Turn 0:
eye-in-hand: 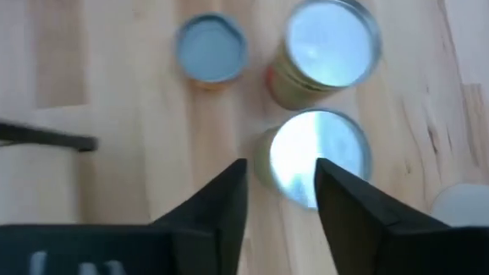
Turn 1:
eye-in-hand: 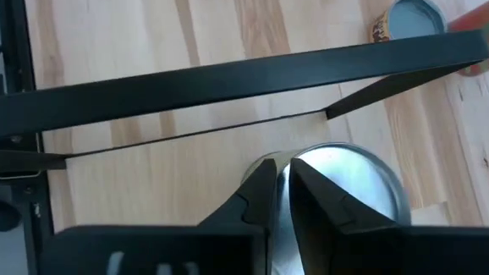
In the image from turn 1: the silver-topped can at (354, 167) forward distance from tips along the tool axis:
0.013 metres
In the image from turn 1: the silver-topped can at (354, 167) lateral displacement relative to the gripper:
0.033 metres right
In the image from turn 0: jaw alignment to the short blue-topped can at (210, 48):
0.054 metres left, 0.032 metres up
